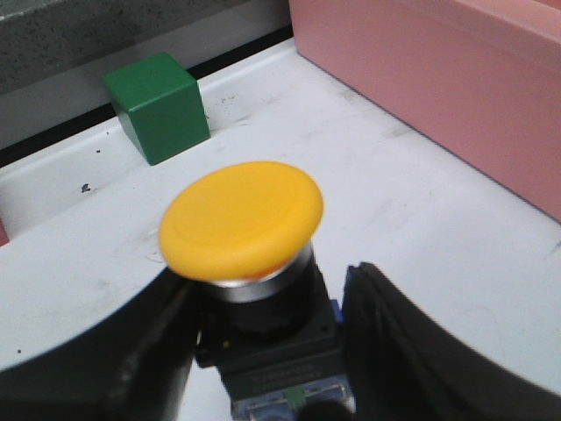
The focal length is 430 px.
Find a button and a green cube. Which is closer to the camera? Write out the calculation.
Button: at (240, 223), depth ≈ 9.6 cm
Green cube: at (154, 96), depth ≈ 26.9 cm
Depths: 9.6 < 26.9
Answer: button
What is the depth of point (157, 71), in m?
0.29
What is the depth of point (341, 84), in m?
0.34
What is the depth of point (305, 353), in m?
0.11
